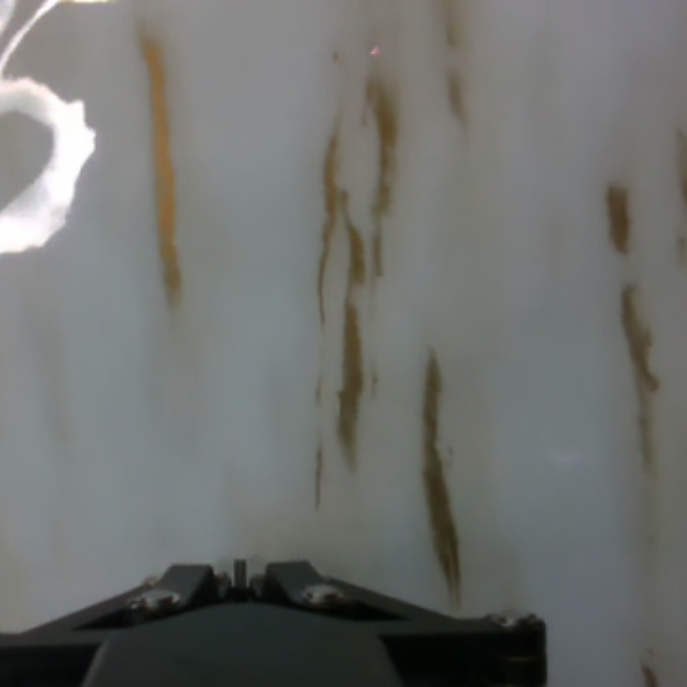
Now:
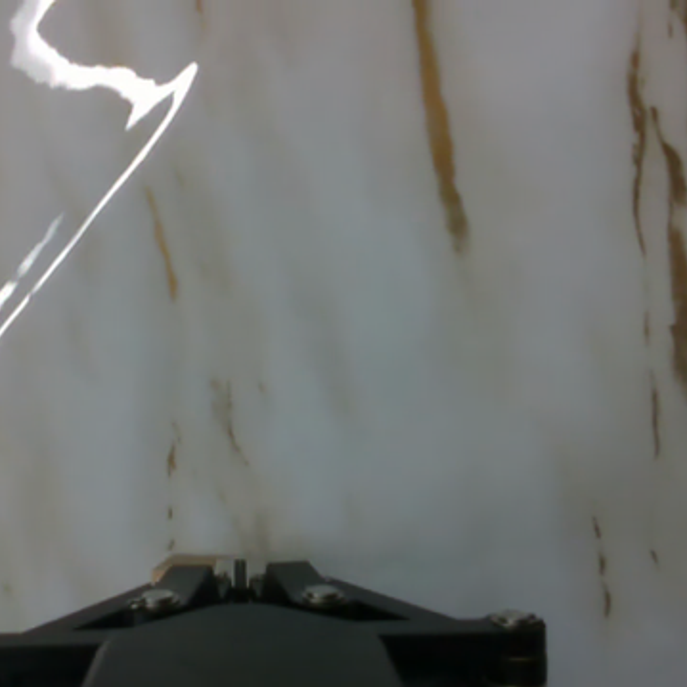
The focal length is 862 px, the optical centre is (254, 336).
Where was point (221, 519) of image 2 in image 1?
out of view
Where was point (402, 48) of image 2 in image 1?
[139, 110]
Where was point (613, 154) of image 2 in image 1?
[307, 229]
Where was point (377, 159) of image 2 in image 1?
[109, 211]
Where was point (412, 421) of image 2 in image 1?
[115, 456]
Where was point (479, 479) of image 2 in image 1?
[166, 515]
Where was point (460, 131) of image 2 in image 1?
[181, 192]
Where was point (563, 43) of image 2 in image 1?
[275, 122]
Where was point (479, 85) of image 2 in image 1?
[201, 152]
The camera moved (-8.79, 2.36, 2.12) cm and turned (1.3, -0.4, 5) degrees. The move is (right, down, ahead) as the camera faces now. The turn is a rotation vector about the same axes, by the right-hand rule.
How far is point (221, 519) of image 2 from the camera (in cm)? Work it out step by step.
In image 1: out of view, so can't triangulate
Estimated depth ≈ 27.6 cm
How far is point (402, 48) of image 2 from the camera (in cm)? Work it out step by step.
In image 1: (139, 110)
Lens distortion: small
Corrected for the turn = (139, 110) rotated by (-1.3, 0.4, -5) degrees = (127, 141)
Parallax in x = 127 - 402 = -275 px
Pixels from centre = 127 - 254 = -127 px
Depth = (focal length · move right - pixels from centre · move ahead) / parallax = (862 · (-8.79) - (-127) · 2.12) / (-275) = (-7576.98 - (-269.24)) / (-275) = -7307.74 / (-275) = 26.6 cm
